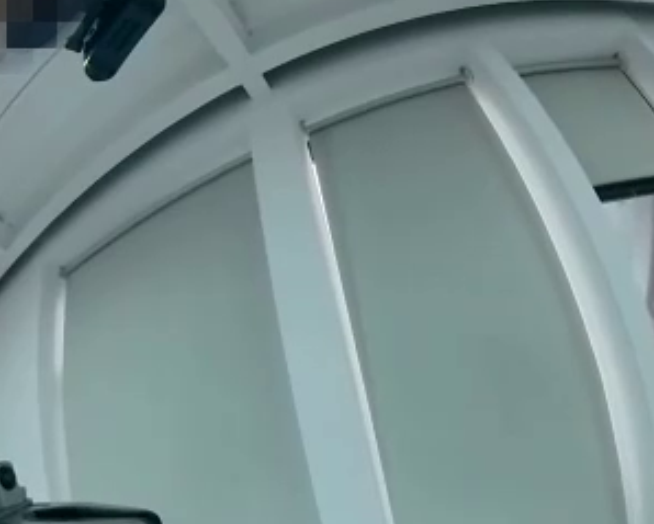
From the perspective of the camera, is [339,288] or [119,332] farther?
[119,332]

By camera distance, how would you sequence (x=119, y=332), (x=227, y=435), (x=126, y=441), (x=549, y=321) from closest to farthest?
(x=549, y=321)
(x=227, y=435)
(x=126, y=441)
(x=119, y=332)

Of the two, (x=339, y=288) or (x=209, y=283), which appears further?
(x=209, y=283)

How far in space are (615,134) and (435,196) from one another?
33.80 inches

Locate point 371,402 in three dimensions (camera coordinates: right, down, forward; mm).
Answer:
(145, 451, 1003)

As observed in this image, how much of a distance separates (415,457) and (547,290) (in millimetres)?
712

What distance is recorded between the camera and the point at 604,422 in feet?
2.44

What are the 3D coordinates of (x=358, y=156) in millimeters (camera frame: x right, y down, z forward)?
(128, -449, 1456)

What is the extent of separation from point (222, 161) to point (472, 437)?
63.54 inches

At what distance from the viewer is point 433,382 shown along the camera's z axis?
974 millimetres

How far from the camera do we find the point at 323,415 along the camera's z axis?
0.92 metres

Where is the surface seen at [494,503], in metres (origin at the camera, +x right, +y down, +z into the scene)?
(0.520, 0.707, 0.747)

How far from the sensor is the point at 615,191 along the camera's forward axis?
1.11 metres

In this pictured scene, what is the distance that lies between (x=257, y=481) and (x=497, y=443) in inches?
33.34

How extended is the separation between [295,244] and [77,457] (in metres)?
1.59

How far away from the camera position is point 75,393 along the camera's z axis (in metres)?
1.50

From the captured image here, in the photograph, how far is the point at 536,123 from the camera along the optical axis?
1072 millimetres

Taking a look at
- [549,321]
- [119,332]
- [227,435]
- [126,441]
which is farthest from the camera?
[119,332]

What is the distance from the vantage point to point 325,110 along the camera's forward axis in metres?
1.57

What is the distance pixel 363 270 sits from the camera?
1.22 m

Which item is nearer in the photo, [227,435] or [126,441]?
[227,435]

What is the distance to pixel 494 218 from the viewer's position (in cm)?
115.0

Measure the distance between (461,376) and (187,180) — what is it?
1.56 metres
